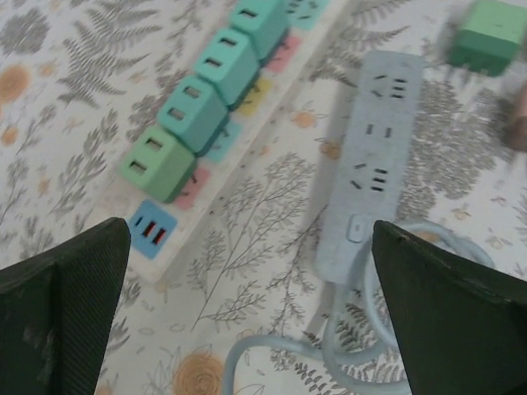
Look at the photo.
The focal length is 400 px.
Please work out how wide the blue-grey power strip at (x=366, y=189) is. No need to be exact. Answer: Maybe 4 centimeters.
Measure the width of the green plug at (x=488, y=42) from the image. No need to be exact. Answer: That'd be about 4 centimeters.
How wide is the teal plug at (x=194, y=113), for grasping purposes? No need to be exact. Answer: That'd be about 4 centimeters.
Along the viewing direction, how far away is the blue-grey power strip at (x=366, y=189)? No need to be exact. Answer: I'd say 27 centimeters.
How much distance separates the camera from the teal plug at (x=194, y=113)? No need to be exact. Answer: 26 centimeters.
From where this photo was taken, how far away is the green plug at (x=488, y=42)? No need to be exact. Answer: Looks like 28 centimeters.
